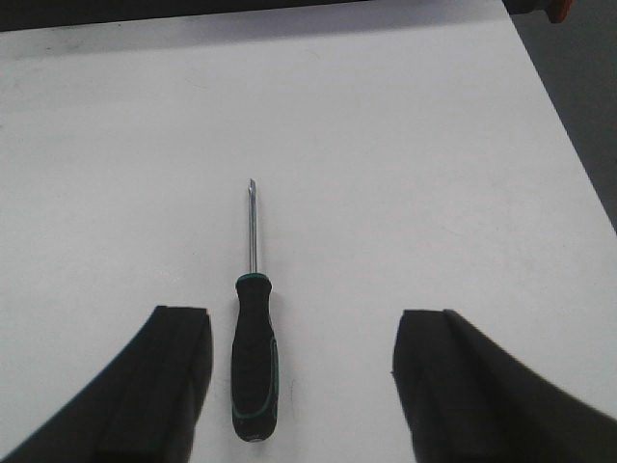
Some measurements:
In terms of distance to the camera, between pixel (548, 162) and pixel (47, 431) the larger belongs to pixel (548, 162).
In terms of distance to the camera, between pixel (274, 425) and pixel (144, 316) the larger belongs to pixel (144, 316).
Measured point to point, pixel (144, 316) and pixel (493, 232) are 0.273 m apart.
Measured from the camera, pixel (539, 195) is 0.390 m away.
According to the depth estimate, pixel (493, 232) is 0.372 m from the camera.
